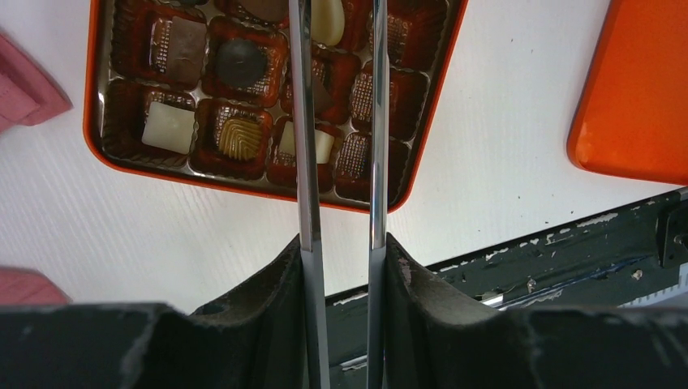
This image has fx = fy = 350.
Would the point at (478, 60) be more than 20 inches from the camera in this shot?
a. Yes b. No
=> b
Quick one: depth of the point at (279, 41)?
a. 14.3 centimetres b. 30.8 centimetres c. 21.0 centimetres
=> c
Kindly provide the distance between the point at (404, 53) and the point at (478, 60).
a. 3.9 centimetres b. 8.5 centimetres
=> b
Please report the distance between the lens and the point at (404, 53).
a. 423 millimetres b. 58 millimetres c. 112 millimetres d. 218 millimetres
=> d
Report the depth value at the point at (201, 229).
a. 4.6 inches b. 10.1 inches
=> b
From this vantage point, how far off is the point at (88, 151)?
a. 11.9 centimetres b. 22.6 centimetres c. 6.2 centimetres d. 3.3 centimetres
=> b
